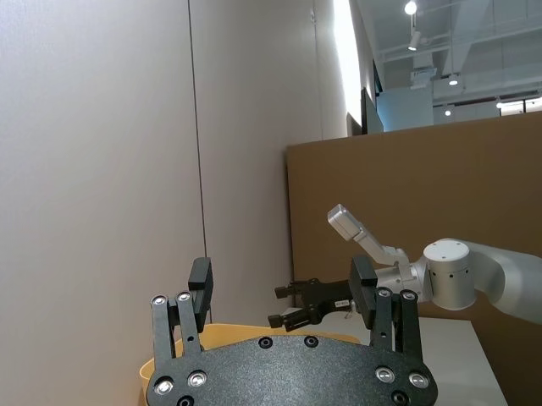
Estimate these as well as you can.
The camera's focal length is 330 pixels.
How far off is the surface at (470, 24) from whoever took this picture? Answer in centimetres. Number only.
361.8
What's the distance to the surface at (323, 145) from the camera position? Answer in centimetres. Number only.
100.7
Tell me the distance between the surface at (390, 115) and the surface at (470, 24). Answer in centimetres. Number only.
123.0
